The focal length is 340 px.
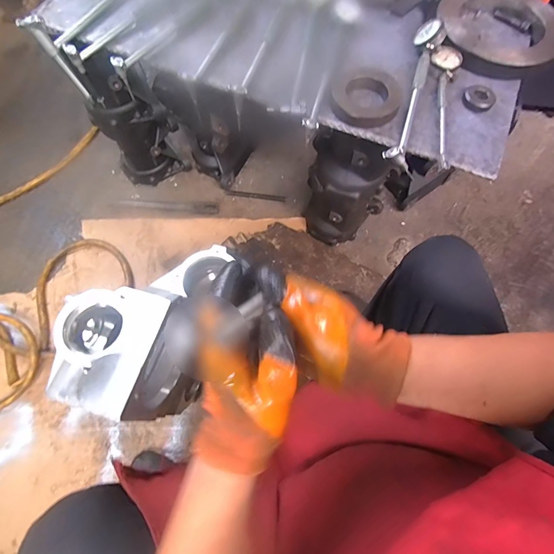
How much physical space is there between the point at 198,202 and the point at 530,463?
97.5 cm

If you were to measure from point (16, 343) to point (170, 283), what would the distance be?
0.527 meters

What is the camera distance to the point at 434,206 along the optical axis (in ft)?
3.427

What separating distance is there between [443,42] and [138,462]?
1055 millimetres

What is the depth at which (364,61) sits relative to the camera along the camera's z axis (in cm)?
66.9

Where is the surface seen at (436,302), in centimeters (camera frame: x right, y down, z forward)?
(20.1, 3.3, 42.6)

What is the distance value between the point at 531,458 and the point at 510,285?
2.742 feet

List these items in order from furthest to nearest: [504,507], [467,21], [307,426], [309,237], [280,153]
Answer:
[280,153] → [309,237] → [467,21] → [307,426] → [504,507]

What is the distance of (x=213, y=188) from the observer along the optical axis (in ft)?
3.516

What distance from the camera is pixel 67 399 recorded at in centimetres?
41.6

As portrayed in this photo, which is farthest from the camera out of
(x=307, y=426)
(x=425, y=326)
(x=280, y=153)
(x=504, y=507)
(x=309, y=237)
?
(x=280, y=153)

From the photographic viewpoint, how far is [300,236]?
39.86 inches

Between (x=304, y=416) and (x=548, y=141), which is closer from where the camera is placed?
(x=304, y=416)

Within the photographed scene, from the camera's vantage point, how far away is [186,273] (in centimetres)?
68.2

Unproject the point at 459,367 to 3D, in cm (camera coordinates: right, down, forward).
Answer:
(15.9, 7.9, 29.5)

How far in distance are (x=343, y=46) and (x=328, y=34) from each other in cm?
4.4

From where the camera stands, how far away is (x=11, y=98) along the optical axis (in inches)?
46.87

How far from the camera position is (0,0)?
1377 millimetres

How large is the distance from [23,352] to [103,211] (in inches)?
17.39

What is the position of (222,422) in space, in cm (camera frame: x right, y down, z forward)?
(-4.2, 11.2, 26.1)

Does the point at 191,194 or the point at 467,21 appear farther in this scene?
the point at 191,194

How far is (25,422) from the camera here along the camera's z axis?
82.3 cm

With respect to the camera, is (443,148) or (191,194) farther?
(191,194)
